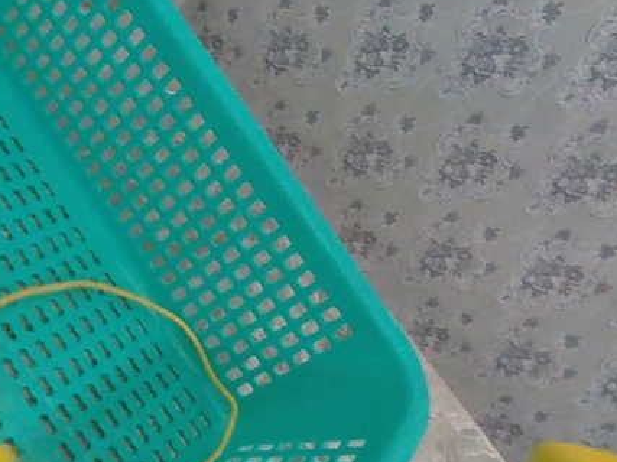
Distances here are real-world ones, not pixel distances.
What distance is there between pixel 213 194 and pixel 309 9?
0.249m

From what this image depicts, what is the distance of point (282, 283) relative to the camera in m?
0.282

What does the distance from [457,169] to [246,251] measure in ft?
0.842

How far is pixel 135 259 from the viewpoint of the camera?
310mm

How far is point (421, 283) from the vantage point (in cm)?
53.5

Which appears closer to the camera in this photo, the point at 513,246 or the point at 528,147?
the point at 528,147

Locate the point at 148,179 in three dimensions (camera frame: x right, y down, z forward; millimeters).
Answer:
(-85, -27, 298)

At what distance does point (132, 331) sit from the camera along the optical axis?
0.292 metres

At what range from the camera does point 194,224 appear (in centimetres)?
29.4

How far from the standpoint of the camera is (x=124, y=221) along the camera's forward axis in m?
0.309

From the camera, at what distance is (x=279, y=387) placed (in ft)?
0.963

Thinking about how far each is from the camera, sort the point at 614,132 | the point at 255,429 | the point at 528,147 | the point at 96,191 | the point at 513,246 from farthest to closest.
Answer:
the point at 513,246 > the point at 528,147 > the point at 614,132 > the point at 96,191 > the point at 255,429

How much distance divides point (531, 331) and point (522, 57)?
23.0 cm

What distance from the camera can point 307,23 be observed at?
48.8 centimetres

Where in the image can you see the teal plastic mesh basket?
(227, 247)

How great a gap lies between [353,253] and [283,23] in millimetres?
217

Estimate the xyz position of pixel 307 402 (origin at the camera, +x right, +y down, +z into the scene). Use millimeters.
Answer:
(-1, 86, 281)

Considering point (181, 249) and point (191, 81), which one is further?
point (181, 249)
